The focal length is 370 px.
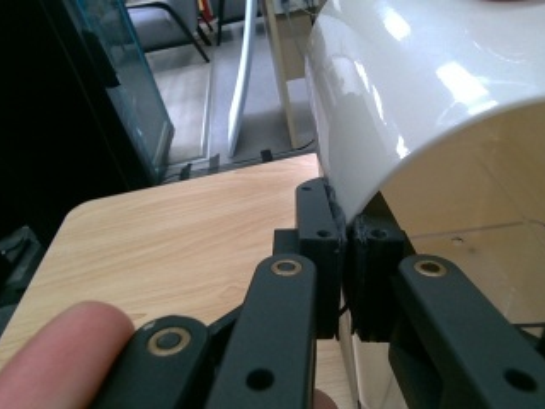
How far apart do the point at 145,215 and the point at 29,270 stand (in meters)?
1.195

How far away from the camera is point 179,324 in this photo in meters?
0.064

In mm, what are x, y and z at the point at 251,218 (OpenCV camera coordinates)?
(-21, 15, 386)

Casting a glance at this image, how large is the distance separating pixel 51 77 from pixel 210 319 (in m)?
1.040

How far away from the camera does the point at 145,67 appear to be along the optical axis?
5.513 feet

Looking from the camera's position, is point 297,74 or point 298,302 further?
point 297,74

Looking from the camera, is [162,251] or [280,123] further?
[280,123]

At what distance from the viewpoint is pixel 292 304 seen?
0.063 m

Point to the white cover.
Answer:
(482, 84)

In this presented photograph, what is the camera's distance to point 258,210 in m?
0.393

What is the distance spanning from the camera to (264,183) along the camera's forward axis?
0.430 metres

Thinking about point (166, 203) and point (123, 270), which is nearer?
point (123, 270)

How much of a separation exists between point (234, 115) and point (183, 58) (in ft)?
5.376

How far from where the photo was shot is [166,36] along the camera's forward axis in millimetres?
2569

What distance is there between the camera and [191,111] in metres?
2.206

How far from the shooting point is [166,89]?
2571mm

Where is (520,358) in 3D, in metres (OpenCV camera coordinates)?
(0.035, 0.022, 0.050)

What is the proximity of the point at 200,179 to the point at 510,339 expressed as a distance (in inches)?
16.94
